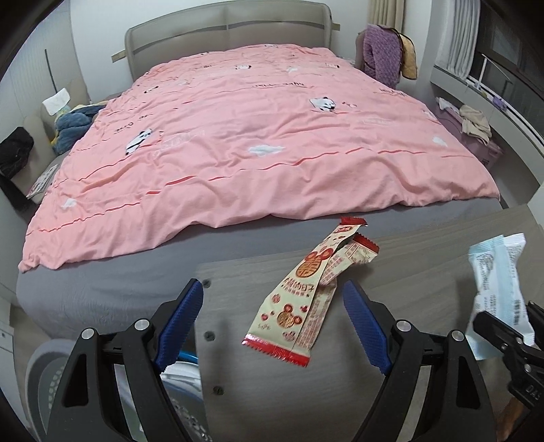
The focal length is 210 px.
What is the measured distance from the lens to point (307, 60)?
3.414 ft

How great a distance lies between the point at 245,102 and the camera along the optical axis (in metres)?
0.543

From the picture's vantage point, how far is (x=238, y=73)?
2.612 ft

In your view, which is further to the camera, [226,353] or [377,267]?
[377,267]

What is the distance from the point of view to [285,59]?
3.460 feet

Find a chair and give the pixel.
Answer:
(388,58)

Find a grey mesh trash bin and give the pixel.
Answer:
(37, 384)

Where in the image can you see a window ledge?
(502, 125)

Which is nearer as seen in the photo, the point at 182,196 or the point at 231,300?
the point at 231,300

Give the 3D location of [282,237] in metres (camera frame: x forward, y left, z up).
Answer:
(0.332, -0.015, -0.008)

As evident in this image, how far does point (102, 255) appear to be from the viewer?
0.304 metres

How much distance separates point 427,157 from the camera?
410 mm

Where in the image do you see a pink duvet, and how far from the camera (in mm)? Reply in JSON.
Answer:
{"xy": [258, 136], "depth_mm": 450}

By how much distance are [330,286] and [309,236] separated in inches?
7.90

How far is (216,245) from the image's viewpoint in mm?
325

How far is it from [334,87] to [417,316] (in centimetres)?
85.1

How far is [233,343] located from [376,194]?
0.341 m

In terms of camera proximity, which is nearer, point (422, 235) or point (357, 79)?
point (422, 235)

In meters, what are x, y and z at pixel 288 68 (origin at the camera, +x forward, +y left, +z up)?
(0.872, -0.084, 0.879)

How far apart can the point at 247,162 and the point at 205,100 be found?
0.400 m

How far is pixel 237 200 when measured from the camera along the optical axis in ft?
1.076
